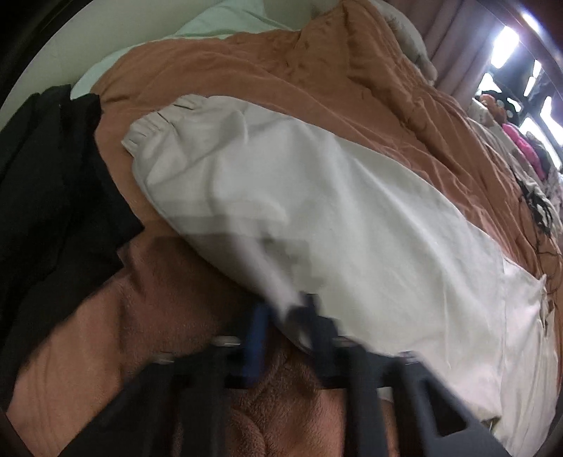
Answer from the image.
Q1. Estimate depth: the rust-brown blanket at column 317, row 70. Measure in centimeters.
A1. Maybe 34.0 centimeters.

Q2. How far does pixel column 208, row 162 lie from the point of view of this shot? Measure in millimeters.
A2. Around 145 millimeters.

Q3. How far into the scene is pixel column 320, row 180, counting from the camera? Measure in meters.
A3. Close to 0.167 meters.

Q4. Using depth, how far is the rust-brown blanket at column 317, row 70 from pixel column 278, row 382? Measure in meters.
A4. Just about 0.504 meters.

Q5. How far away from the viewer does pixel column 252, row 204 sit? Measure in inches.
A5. Depth: 5.4 inches.

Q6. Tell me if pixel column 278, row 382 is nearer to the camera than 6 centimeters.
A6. no

